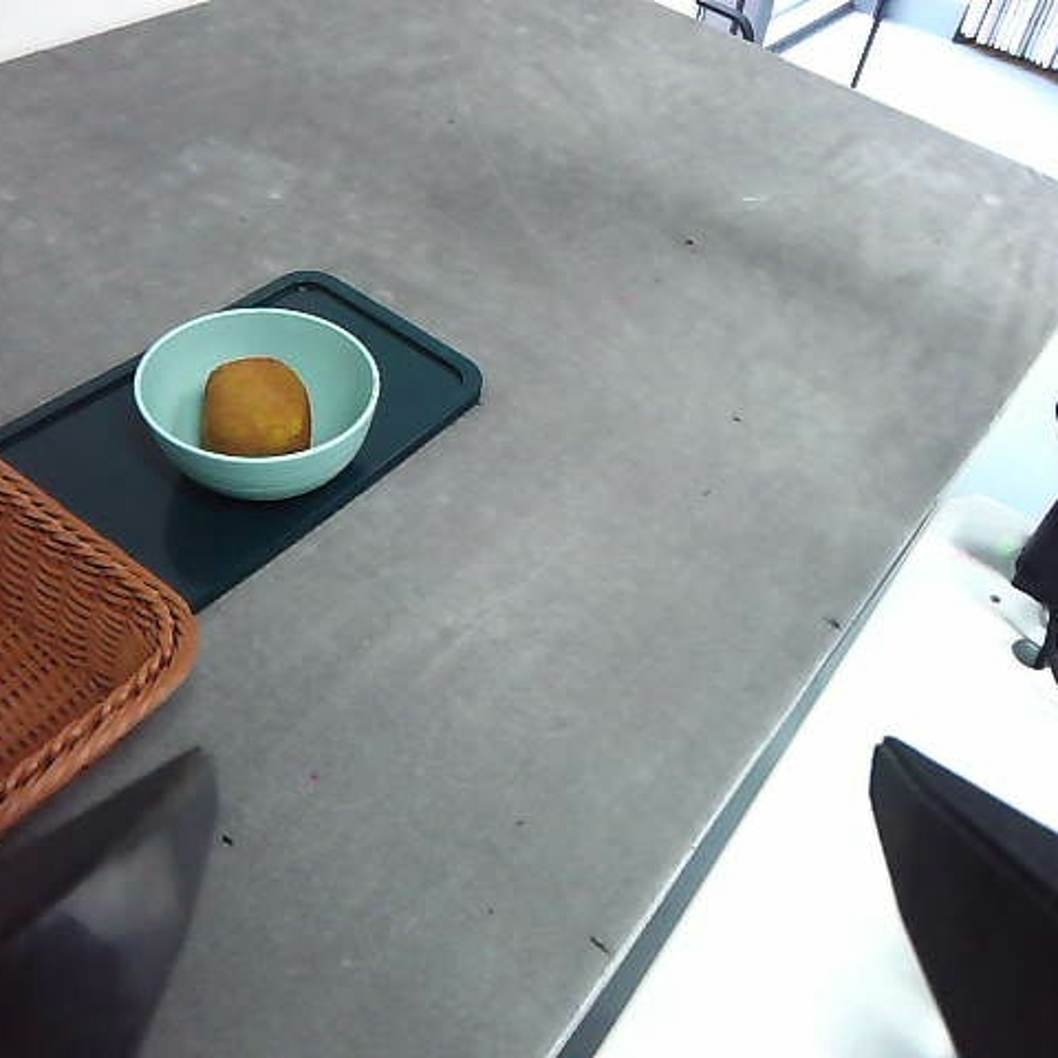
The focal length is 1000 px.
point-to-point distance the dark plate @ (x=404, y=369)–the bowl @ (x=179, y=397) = 14 centimeters
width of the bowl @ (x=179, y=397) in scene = 12 centimeters
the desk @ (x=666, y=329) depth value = 69 centimeters
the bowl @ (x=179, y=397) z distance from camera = 54 centimeters
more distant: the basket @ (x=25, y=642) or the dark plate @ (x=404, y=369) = the dark plate
